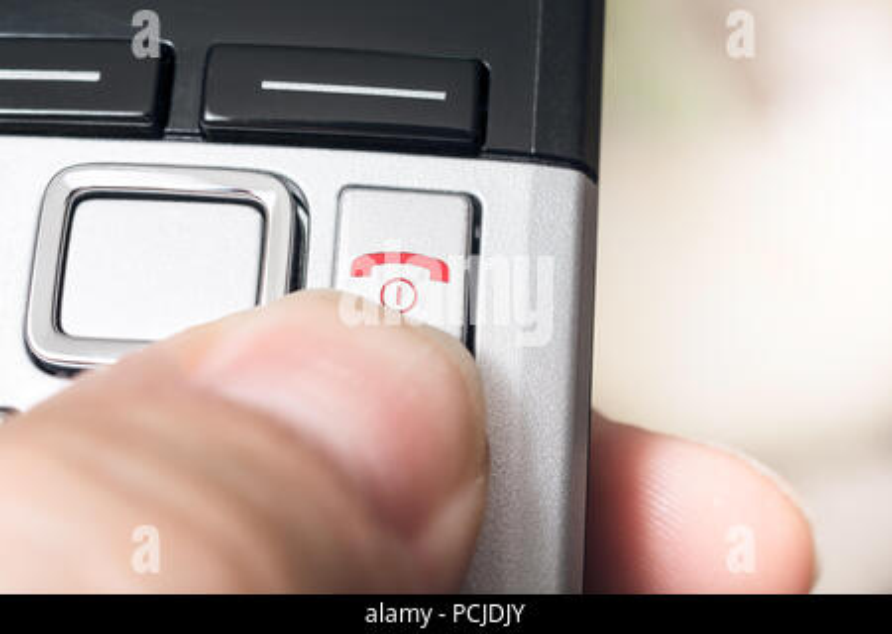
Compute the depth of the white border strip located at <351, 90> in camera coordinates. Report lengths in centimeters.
approximately 8.8 centimeters
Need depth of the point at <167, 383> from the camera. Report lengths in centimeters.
approximately 7.5 centimeters
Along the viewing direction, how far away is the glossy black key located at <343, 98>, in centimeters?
approximately 8.8 centimeters
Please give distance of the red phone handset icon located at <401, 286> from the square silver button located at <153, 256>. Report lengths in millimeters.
approximately 13 millimeters
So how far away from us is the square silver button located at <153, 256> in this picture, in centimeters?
approximately 8.7 centimeters
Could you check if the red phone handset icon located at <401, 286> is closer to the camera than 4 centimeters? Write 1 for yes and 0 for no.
0
